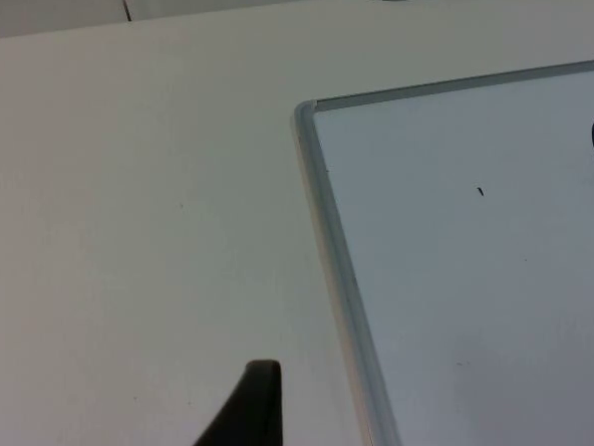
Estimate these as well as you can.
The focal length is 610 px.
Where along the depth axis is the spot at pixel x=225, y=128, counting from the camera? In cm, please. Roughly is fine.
approx. 59 centimetres
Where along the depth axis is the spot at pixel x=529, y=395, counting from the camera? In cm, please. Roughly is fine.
approx. 40 centimetres
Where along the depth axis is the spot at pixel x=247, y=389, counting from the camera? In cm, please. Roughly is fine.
approx. 10 centimetres
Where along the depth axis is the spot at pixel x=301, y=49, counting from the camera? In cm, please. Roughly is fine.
approx. 67 centimetres
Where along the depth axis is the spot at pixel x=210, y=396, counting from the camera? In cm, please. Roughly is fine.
approx. 41 centimetres
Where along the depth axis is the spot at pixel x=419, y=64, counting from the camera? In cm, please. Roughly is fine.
approx. 64 centimetres
